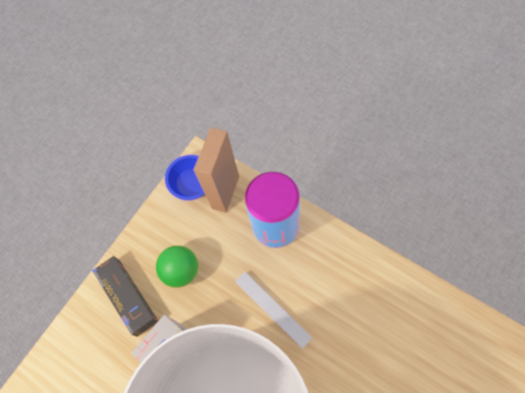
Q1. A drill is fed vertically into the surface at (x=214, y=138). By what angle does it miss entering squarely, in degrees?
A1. 0 degrees.

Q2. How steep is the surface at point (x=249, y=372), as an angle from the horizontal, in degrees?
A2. 0 degrees.

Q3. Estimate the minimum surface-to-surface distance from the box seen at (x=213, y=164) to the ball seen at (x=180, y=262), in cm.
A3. 7.0 cm.

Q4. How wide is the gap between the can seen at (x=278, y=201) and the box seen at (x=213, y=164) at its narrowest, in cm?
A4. 4.1 cm.

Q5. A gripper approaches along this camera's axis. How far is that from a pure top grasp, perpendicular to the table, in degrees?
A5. 21 degrees.

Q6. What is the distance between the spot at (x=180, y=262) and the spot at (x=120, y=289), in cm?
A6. 9.4 cm.

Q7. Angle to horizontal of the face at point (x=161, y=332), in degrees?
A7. 0 degrees.

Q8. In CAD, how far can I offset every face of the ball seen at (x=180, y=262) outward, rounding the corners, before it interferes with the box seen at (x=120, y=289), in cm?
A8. 3.3 cm.

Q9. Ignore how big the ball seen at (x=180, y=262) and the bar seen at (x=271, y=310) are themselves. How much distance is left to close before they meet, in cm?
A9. 5.2 cm.

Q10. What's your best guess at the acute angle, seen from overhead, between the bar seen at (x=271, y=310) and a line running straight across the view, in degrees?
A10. 45 degrees.

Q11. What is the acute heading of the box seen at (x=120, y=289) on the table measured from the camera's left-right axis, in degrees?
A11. 54 degrees.

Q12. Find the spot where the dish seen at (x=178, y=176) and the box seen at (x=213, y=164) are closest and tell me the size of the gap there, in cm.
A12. 0.7 cm.

